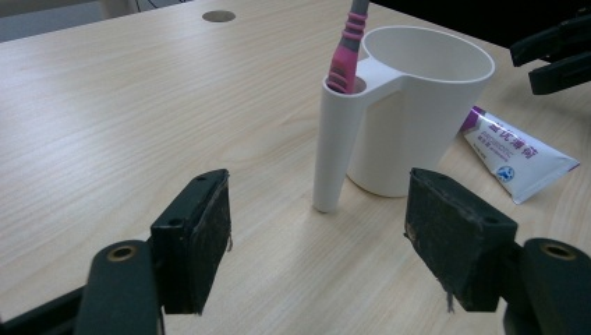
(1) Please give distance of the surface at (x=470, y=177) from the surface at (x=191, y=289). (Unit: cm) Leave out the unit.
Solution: 24.6
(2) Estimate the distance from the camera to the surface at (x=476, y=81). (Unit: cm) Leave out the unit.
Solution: 15.3
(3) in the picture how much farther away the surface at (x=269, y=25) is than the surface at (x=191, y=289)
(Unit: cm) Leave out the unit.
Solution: 38.1
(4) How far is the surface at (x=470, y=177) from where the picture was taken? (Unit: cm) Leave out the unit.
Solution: 24.8
